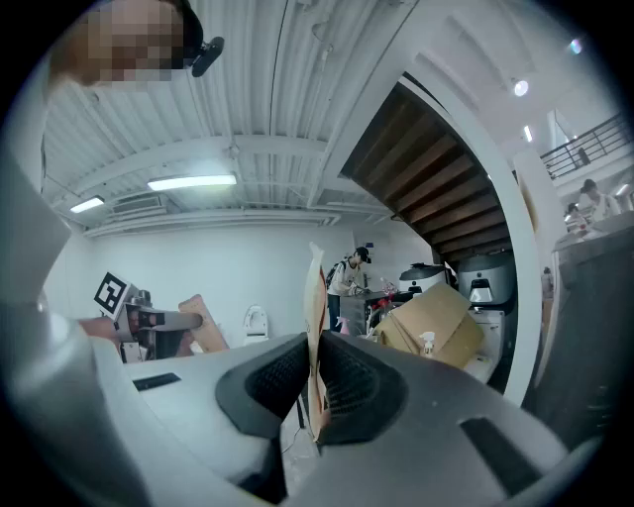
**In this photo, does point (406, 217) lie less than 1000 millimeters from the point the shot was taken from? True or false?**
False

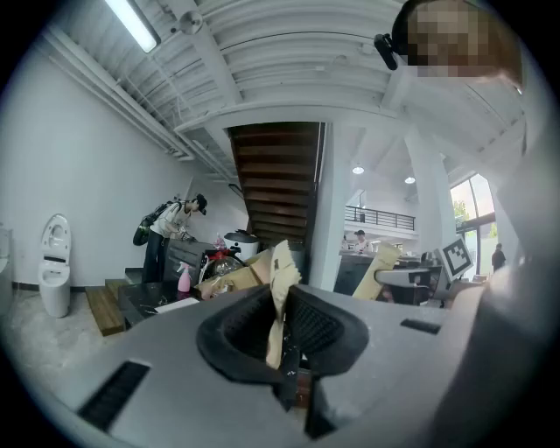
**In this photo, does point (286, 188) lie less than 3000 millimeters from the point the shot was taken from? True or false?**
True

